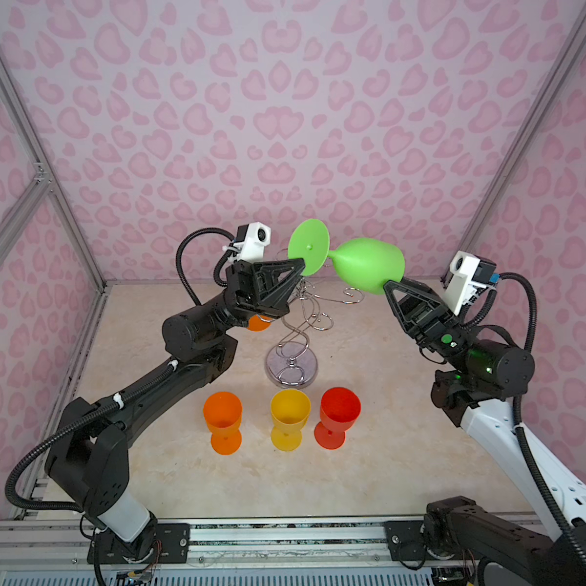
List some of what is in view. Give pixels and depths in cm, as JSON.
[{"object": "red plastic wine glass", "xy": [340, 407], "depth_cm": 79.1}, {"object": "yellow plastic wine glass", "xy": [290, 411], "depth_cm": 83.0}, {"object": "aluminium base rail", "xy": [300, 553], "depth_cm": 73.9}]
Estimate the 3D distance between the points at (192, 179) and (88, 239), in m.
0.395
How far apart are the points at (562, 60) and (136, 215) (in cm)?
106.4
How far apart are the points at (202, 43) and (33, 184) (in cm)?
52.0
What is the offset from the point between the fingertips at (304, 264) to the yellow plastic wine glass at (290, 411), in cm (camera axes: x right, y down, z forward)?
1.3, 29.0, 34.1
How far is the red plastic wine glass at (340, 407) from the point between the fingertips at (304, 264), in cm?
42.2
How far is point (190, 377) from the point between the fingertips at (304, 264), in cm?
23.9
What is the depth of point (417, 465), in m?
0.851
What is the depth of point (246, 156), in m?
0.949
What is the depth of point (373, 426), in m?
0.910
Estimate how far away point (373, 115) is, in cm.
87.5
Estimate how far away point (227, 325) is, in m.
0.566
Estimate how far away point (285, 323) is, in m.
0.854
